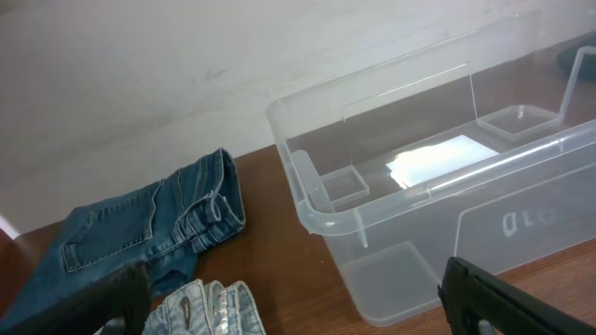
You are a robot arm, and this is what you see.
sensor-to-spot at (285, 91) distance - 0.592m
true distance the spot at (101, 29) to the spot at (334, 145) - 0.445m
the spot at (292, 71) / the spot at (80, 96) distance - 0.395m
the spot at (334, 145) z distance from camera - 0.443m
